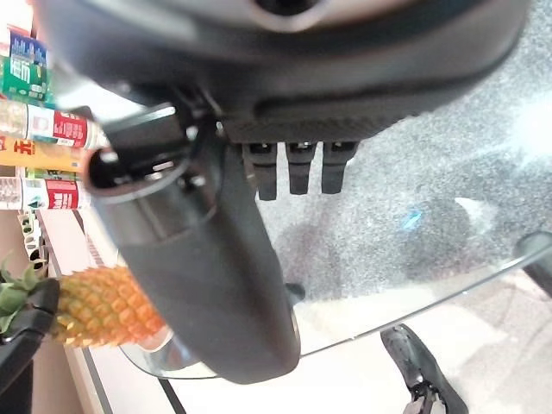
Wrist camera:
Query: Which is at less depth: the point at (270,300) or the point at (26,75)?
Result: The point at (270,300)
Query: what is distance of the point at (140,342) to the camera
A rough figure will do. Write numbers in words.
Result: Two hundred seventy-eight millimetres
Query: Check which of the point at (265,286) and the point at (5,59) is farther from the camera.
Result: The point at (5,59)
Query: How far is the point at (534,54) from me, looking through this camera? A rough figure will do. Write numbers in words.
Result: Three hundred thirty-nine millimetres
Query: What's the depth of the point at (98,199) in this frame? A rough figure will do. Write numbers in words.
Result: Forty-nine millimetres
